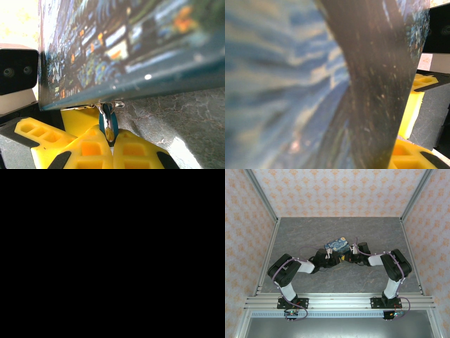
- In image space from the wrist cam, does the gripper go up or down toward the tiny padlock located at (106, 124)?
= up
